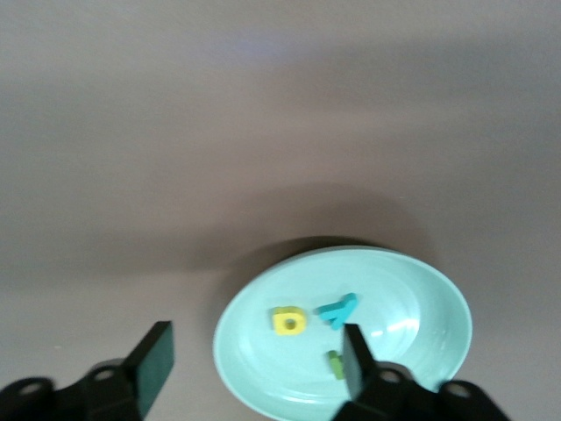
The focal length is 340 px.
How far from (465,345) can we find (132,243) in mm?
262

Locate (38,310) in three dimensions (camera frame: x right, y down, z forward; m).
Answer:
(-0.196, 0.080, 0.270)

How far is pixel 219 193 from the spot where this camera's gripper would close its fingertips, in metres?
0.100

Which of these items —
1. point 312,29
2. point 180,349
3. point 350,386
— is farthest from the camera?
point 180,349

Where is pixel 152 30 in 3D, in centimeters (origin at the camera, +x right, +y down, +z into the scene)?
(-7.0, -9.7, 18.0)

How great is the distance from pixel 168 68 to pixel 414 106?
14.4 centimetres

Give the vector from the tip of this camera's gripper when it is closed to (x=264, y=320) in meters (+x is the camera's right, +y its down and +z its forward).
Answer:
(-0.004, 0.026, 0.104)

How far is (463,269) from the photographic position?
25.9cm

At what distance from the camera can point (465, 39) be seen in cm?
18.6

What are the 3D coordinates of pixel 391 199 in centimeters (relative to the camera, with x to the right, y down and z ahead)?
(7.4, -0.8, 23.0)

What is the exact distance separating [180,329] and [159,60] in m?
0.206

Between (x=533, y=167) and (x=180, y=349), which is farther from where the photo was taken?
(x=180, y=349)

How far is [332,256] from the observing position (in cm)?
23.6

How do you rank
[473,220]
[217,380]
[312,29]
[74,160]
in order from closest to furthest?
1. [312,29]
2. [74,160]
3. [473,220]
4. [217,380]

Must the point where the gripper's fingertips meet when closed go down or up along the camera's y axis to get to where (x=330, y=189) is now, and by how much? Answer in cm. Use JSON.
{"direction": "up", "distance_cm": 7.5}

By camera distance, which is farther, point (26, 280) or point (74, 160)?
point (26, 280)

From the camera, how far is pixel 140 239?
24.1 cm

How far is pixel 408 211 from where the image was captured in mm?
234

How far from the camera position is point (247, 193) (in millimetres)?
226

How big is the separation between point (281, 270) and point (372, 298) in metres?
0.077

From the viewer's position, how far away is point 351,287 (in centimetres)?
25.4

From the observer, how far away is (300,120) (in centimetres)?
20.5

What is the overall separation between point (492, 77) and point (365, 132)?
78 mm

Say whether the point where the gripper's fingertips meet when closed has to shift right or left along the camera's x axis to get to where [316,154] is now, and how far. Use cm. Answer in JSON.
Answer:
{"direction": "right", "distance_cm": 3.2}

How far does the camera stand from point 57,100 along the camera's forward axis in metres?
0.196

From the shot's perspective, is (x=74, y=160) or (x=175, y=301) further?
(x=175, y=301)

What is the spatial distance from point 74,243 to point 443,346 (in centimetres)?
29.4
